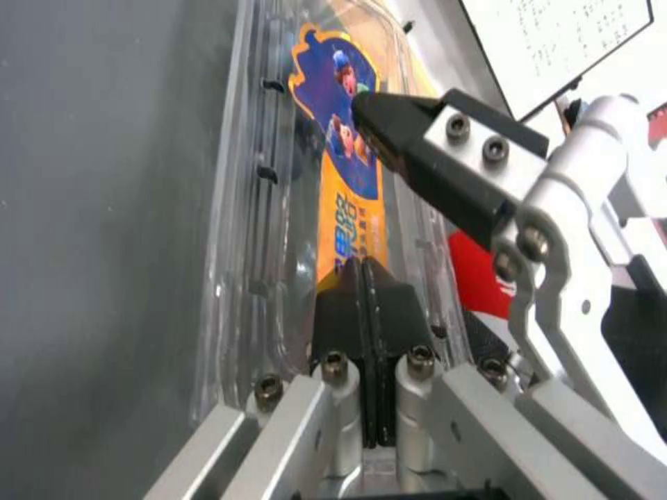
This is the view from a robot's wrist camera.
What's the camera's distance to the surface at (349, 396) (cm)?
Its depth is about 8.9 cm.
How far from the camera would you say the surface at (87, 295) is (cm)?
Roughly 9.7 cm from the viewpoint.
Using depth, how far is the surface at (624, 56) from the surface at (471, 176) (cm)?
roughly 325.2 cm
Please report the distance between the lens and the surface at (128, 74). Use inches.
It's about 5.2 in away.
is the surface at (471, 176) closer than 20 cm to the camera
Yes.
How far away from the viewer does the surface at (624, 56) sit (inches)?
94.2 in, roughly.
